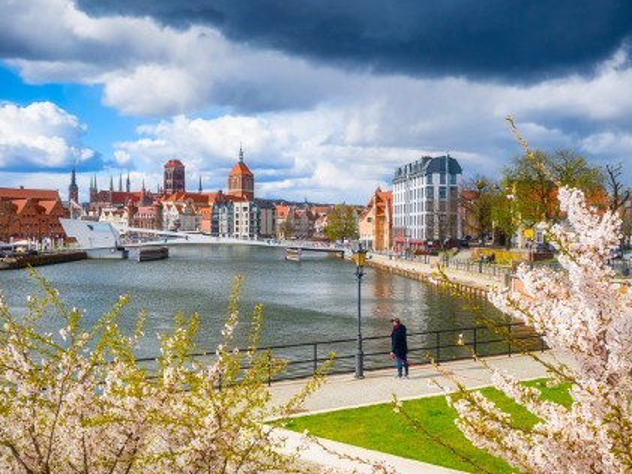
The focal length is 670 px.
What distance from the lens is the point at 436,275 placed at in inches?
170

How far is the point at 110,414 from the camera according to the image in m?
5.84

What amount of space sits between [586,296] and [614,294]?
0.69ft

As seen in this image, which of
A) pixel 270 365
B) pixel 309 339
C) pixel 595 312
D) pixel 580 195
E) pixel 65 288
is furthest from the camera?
pixel 65 288

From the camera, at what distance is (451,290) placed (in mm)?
4525

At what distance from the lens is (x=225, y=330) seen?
287 inches

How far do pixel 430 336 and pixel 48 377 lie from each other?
35492mm

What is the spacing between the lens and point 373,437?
47.5ft

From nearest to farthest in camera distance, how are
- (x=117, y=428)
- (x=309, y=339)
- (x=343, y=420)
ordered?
(x=117, y=428)
(x=343, y=420)
(x=309, y=339)

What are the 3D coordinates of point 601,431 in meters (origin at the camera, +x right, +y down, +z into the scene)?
(1.59, 1.08, 3.66)

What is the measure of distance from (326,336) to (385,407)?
25051 millimetres

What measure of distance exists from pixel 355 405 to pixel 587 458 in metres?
14.0

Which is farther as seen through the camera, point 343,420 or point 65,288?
point 65,288

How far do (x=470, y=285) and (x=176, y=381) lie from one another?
5505 centimetres

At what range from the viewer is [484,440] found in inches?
164

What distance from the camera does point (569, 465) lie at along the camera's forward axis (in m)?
3.90

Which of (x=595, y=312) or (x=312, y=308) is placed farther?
(x=312, y=308)

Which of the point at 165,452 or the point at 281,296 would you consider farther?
the point at 281,296

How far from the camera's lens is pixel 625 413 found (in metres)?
3.81

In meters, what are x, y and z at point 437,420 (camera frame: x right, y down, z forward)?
(2.85, 4.31, 15.46)

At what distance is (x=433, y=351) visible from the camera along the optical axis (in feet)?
117

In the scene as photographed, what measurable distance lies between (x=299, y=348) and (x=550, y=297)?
32.2 m

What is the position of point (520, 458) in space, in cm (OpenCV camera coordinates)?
(125, 135, 402)
